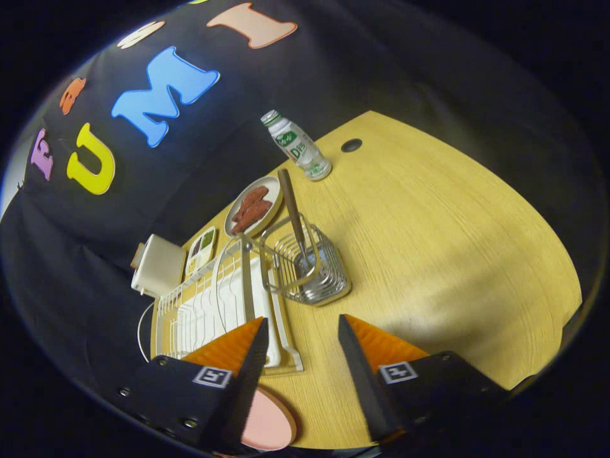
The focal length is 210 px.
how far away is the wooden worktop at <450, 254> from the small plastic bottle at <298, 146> approximately 13.1 inches
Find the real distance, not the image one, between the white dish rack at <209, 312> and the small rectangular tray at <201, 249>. approximately 9.8 inches
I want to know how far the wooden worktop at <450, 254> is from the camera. approximately 7.8 inches
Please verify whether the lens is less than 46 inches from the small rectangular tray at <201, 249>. yes
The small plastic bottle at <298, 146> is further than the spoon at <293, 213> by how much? approximately 5.3 inches
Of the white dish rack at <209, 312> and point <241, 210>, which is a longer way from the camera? point <241, 210>
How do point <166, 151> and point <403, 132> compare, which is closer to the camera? point <403, 132>
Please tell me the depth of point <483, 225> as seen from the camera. approximately 7.2 inches
